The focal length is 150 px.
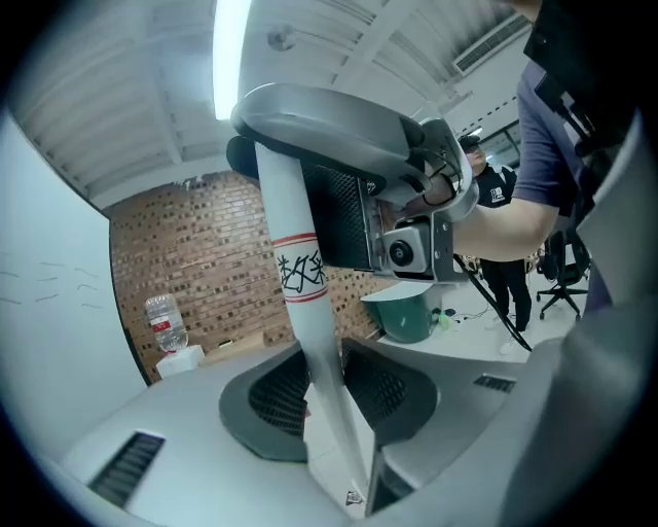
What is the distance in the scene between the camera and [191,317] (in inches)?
42.36

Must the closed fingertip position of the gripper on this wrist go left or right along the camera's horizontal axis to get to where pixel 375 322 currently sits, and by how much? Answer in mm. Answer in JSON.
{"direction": "right", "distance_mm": 666}

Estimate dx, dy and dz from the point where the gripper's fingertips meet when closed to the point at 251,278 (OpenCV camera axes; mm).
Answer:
(-678, 157, 1259)

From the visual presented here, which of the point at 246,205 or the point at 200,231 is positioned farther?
the point at 246,205

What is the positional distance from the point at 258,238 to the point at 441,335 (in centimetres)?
217.5

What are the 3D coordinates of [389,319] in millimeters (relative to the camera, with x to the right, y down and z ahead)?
(671, 647, 1443)

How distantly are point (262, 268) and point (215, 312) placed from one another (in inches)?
23.49

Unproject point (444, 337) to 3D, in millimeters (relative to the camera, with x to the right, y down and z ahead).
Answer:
(1269, 848, 1268)

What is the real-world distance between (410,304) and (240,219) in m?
1.82

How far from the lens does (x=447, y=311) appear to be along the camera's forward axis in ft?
5.37

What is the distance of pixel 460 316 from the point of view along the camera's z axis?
1.43 m

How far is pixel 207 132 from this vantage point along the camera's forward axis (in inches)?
46.32

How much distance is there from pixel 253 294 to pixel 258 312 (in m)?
0.17

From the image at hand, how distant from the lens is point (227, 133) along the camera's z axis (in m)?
1.32

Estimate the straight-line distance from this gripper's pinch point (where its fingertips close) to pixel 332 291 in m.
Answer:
1.61

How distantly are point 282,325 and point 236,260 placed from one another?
0.75 metres

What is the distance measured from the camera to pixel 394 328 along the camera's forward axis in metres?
1.46

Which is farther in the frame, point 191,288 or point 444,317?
point 444,317

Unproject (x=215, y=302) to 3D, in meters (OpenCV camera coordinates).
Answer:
(-0.958, 0.412, 1.194)

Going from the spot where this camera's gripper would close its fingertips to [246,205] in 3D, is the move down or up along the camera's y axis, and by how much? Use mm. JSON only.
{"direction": "up", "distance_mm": 575}

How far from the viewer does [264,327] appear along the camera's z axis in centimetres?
132.8

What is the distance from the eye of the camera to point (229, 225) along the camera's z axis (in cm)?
136.6

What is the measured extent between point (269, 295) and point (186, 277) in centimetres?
79.3

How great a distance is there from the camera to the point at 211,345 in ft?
3.59
